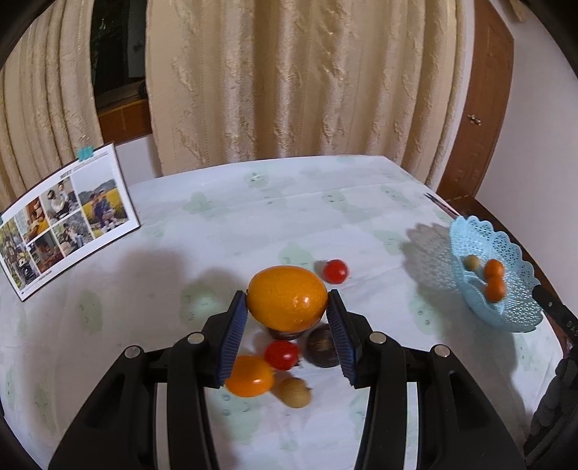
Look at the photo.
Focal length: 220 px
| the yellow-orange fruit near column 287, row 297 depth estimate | 0.103 meters. |
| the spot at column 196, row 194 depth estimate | 0.359 meters. |
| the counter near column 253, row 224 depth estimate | 0.310 meters. |
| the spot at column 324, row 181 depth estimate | 0.413 meters. |
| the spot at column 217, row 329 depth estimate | 0.083 meters. |
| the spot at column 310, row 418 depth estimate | 0.136 meters. |
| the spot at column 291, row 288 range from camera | 0.105 meters. |
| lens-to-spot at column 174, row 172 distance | 0.569 meters. |
